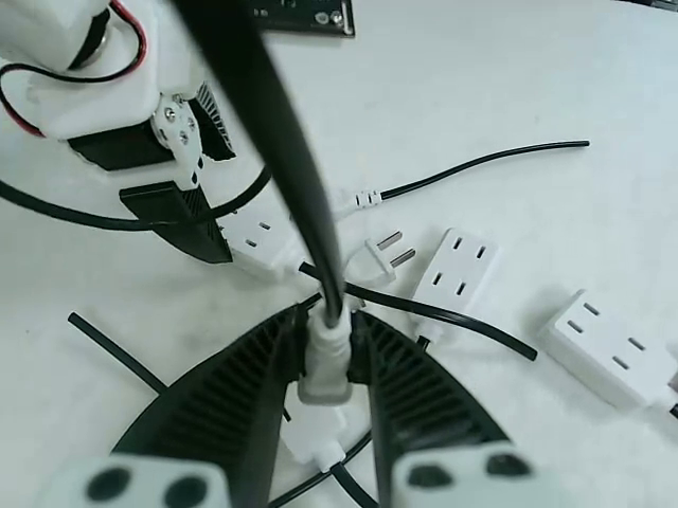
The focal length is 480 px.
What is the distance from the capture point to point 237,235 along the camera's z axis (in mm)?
245

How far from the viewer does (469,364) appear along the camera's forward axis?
224mm

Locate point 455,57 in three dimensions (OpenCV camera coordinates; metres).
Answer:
(0.085, -0.132, 0.336)

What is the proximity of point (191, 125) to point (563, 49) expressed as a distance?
0.887 feet

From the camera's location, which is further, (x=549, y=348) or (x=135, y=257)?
(x=135, y=257)

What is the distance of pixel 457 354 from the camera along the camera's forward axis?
0.745ft

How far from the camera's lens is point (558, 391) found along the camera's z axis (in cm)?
21.5

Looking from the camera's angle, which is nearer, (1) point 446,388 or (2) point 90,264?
(1) point 446,388

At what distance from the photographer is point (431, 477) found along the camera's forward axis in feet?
0.241

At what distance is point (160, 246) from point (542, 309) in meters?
0.207

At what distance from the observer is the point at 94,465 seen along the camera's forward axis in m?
0.074

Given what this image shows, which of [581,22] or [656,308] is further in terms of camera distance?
[581,22]

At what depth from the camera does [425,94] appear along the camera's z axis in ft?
1.049

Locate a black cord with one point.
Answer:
[266,127]

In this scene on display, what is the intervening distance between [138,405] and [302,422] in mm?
80

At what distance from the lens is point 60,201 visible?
0.300m

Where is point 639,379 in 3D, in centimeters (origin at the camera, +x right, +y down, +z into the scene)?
(12.6, 5.5, 19.8)

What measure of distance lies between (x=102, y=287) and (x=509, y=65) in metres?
0.292
